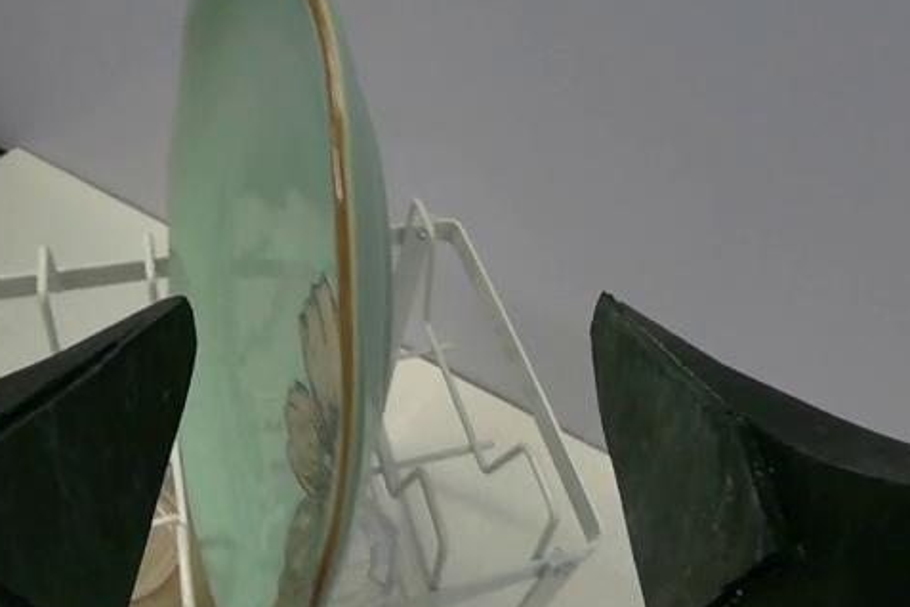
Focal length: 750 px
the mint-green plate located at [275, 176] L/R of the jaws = Left
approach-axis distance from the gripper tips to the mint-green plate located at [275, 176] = 0.056 meters
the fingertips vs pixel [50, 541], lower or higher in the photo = Higher
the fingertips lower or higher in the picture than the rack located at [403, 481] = Higher
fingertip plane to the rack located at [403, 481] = 0.103 meters
